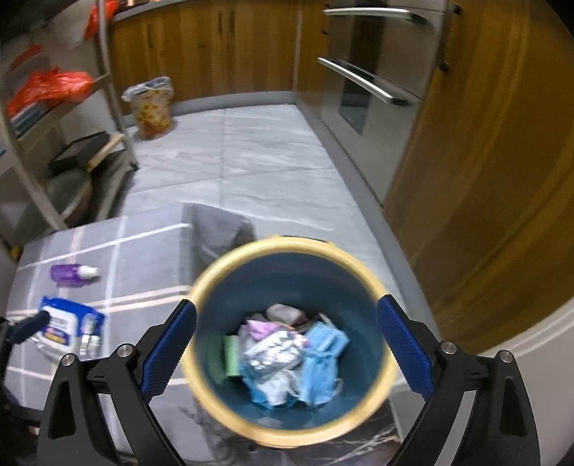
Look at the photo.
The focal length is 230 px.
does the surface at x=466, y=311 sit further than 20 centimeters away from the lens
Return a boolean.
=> True
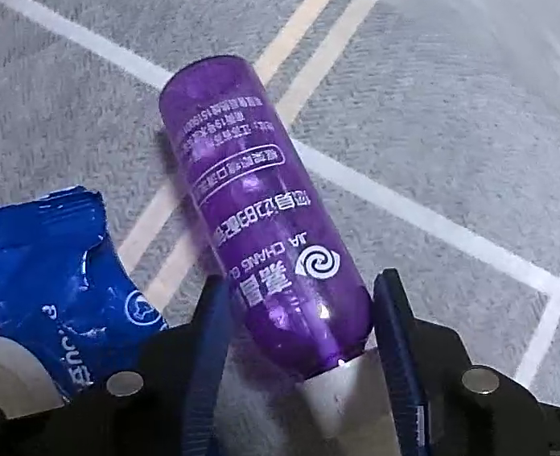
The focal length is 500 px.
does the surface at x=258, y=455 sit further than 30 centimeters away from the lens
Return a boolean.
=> False
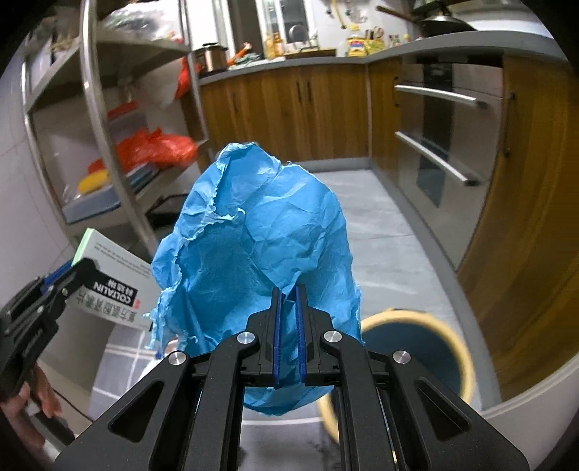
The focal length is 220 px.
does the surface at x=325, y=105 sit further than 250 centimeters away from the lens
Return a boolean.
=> False
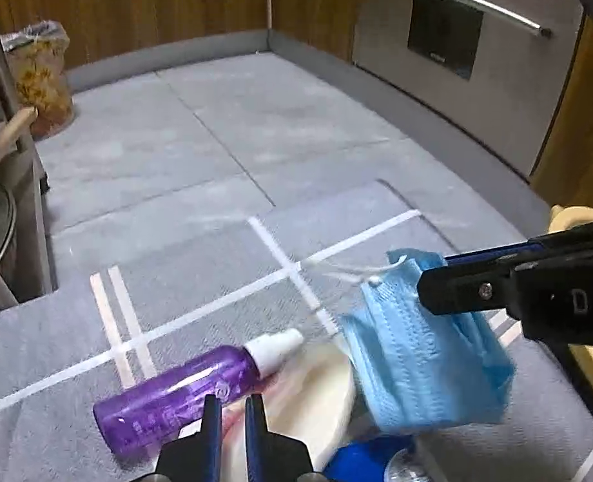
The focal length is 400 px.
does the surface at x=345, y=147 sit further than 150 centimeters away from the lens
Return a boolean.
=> False
